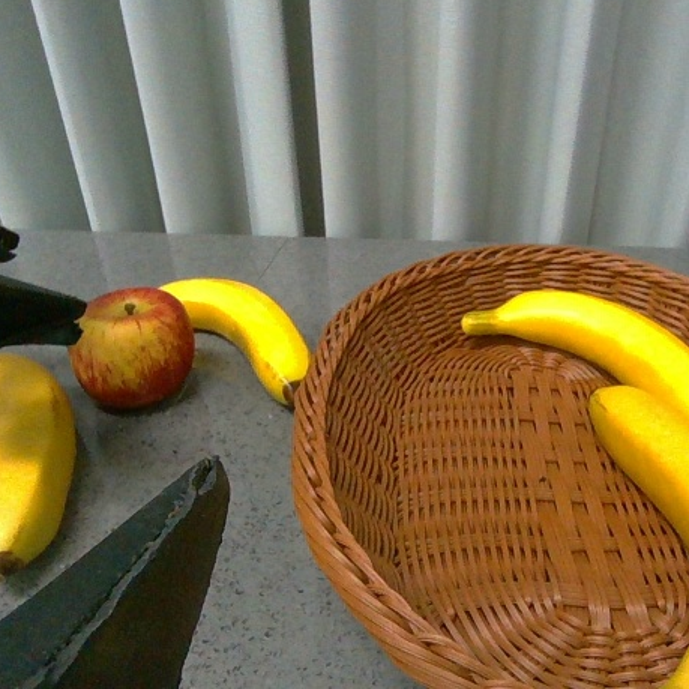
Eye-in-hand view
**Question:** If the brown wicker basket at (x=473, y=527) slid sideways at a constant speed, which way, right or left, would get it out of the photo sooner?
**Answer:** right

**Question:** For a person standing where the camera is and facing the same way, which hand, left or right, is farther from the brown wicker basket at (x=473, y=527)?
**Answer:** left

